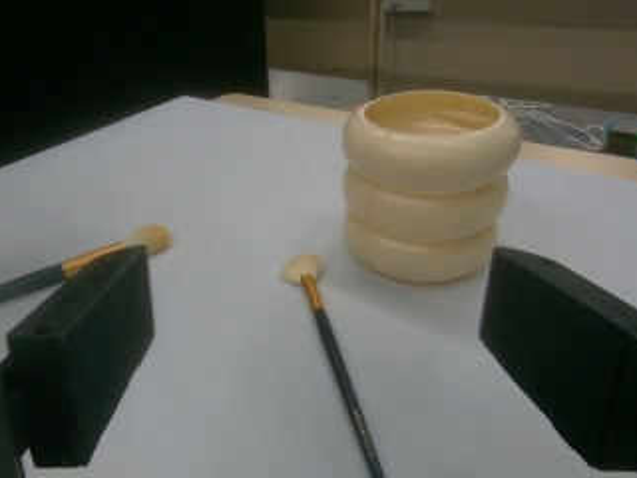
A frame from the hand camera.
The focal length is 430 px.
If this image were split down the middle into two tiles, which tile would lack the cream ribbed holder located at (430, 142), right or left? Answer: left
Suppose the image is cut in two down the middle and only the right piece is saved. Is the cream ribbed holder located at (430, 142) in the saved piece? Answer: yes
